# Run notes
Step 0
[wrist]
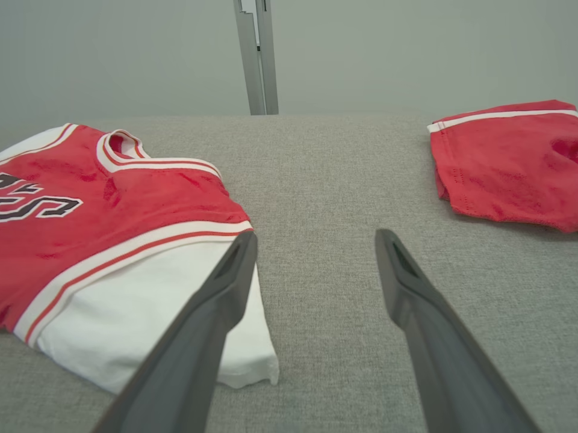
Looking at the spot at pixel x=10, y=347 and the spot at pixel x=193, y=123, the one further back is the spot at pixel x=193, y=123.
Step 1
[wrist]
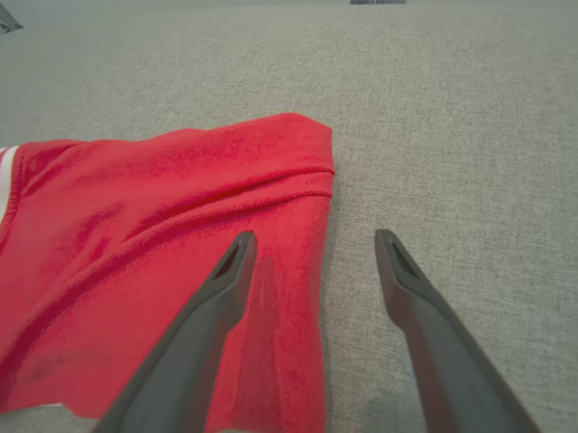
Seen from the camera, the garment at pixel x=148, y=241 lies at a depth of 0.147 m.
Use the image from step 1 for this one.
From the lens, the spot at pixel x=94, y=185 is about 0.176 m away.
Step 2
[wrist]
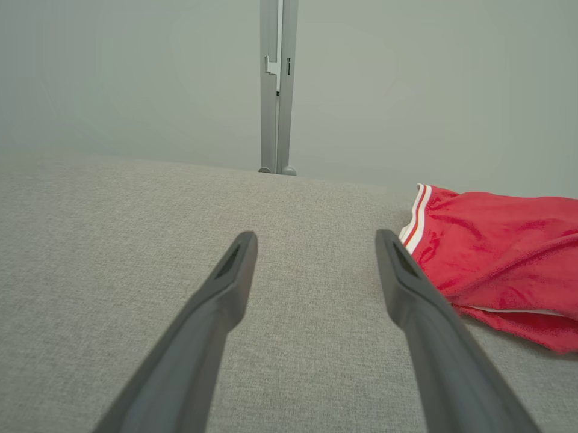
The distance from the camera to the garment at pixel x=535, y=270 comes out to 0.219 m.
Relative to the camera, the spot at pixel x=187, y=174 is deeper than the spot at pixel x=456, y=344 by 0.377 m.
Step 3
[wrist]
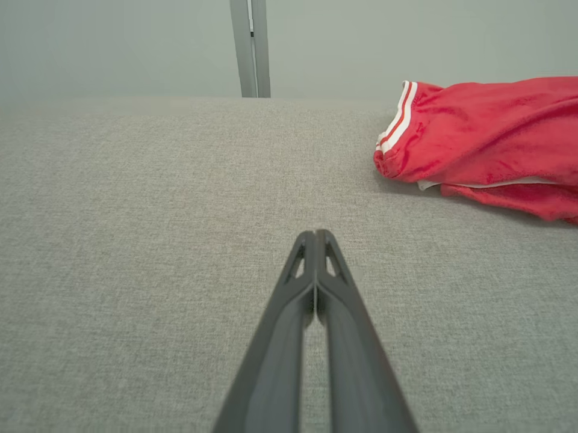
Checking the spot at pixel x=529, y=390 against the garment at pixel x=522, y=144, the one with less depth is the spot at pixel x=529, y=390.
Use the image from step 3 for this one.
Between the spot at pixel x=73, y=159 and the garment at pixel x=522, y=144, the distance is 0.390 m.
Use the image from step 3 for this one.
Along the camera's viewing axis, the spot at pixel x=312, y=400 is 0.143 m out.
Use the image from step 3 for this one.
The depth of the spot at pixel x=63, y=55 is 0.710 m.
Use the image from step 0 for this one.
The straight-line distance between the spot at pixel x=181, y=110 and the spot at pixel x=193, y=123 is 0.411 m.
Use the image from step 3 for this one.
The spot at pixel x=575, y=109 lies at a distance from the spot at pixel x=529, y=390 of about 0.225 m.
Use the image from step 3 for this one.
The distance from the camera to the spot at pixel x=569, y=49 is 0.635 m.
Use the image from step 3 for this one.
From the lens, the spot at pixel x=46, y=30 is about 0.677 m away.
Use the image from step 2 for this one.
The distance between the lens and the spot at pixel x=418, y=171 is 0.762 m.
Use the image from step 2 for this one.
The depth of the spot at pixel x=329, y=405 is 0.181 m.
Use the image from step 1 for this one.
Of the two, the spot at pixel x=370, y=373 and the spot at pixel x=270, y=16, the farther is the spot at pixel x=270, y=16.
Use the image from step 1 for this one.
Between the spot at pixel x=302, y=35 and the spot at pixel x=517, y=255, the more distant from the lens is the spot at pixel x=302, y=35.
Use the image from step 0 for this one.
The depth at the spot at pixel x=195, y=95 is 0.750 m.
